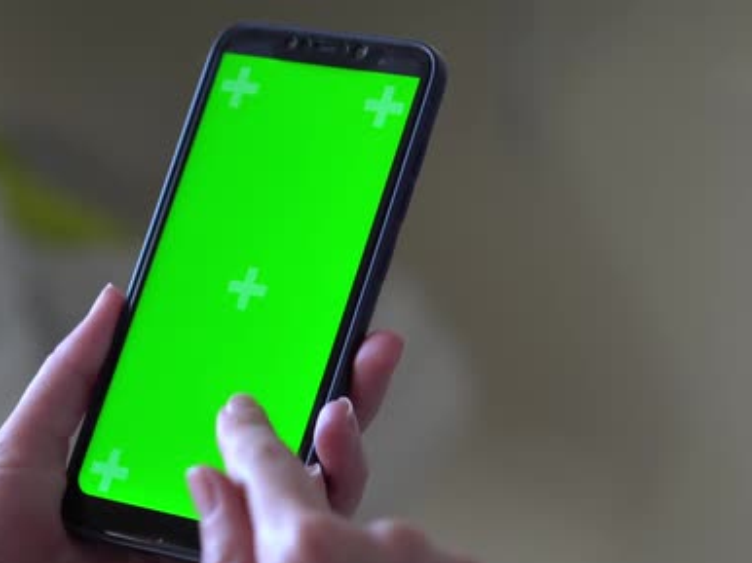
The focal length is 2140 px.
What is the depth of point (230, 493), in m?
0.497
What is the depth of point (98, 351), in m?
0.622
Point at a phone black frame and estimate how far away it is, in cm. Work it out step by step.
Position in the image: (365, 285)
Endpoints: (115, 542), (384, 39)
Apparent size = sqrt((384 - 115)^2 + (542 - 39)^2) = 570 px
Real size: about 16.2 cm
Distance = focal length * real size / apparent size = 2140 * 16.2 / 570 = 60.8 cm
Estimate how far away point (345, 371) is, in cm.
59.8
